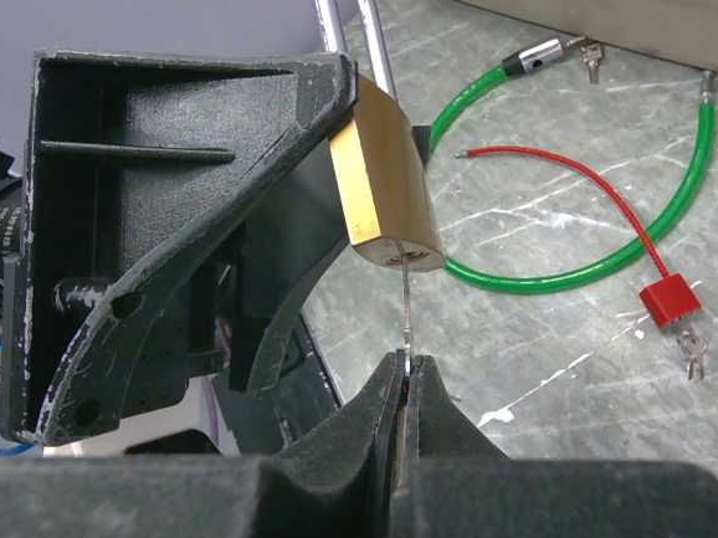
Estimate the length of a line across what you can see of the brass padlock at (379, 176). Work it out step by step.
Actual size: about 4.5 cm
Opposite edges: (359, 92), (401, 264)
Apparent size = sqrt((401 - 359)^2 + (264 - 92)^2) = 177 px
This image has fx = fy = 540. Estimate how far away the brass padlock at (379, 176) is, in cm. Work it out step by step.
Distance = focal length * actual size / apparent size = 540 * 4.5 / 177 = 13.7 cm
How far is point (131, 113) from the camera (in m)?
0.143
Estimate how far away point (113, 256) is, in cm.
14.7
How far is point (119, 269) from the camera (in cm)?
14.6
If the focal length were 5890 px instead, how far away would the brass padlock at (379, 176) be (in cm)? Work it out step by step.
Distance = focal length * actual size / apparent size = 5890 * 4.5 / 177 = 149.7 cm
